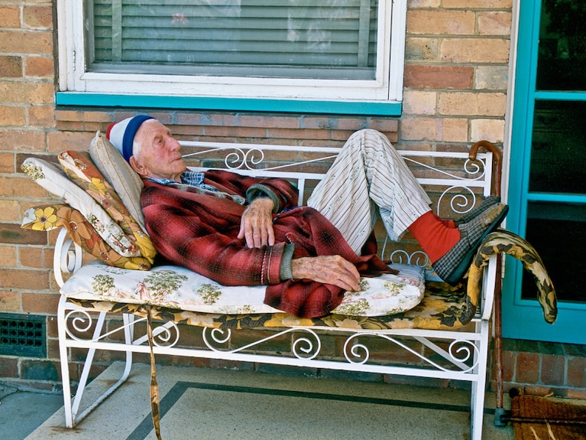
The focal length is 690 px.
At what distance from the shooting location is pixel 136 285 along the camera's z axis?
222cm

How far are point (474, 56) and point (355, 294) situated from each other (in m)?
1.17

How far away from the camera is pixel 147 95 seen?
2.95 meters

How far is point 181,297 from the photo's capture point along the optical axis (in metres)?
2.18

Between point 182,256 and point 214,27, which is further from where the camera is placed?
point 214,27

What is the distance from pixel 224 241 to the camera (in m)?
2.30

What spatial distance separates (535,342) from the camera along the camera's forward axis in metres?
2.84

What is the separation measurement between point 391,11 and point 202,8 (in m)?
0.83

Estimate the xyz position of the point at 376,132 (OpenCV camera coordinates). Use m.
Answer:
(0.30, -0.32, 2.50)

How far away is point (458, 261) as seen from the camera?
2233 mm

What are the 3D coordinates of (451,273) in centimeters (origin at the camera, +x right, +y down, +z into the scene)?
(52, 18, 224)

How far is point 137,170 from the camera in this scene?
2.59 metres

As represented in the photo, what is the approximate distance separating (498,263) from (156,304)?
1.21m

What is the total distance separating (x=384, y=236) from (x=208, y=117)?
89 centimetres

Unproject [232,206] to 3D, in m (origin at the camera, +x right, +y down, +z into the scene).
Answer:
(-0.22, -0.05, 2.53)

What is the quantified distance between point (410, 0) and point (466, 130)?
559 millimetres

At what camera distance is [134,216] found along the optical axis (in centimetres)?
236

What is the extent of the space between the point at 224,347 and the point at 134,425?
24.4 inches

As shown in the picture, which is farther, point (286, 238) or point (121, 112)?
point (121, 112)

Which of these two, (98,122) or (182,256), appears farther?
(98,122)

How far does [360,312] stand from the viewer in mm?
2109
